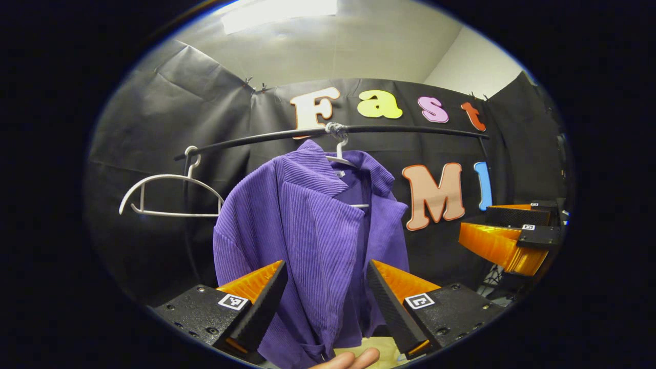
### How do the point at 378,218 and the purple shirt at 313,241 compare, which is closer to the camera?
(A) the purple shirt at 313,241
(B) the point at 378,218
(A)

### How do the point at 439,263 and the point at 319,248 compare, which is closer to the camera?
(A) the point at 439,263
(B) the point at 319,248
(B)

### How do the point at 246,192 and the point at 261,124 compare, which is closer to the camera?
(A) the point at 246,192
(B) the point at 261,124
(A)

